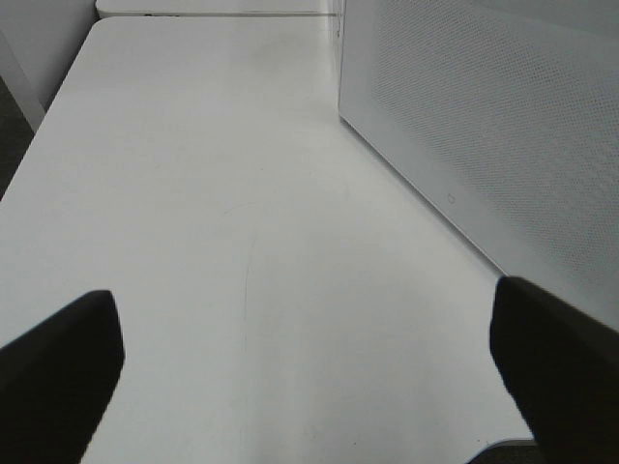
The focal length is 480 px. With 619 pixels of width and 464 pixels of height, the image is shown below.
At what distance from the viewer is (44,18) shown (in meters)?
0.595

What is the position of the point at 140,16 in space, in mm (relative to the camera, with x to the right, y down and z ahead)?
(-246, -286, 709)

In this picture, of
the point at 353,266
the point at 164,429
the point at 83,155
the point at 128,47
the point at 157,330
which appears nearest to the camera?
the point at 164,429

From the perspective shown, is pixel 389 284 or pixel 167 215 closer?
pixel 389 284

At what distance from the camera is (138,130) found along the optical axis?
0.547 metres

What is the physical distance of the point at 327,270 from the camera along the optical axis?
0.425m

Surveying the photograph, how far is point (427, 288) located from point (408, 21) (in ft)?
0.731

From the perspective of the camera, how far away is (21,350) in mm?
89

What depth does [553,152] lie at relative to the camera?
0.317 metres

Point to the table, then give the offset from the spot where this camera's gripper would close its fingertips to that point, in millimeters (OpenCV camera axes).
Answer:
[213,193], offset (-96, -49, 363)

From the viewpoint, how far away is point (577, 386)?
8.9cm

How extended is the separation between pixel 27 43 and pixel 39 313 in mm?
342

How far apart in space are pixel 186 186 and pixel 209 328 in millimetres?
164

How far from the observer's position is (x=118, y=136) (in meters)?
0.540

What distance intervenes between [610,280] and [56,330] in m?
0.332

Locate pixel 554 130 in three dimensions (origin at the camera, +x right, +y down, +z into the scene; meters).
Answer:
(0.159, -0.052, 0.310)

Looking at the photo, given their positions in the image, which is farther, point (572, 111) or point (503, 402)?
point (503, 402)

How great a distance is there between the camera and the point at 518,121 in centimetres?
33.2
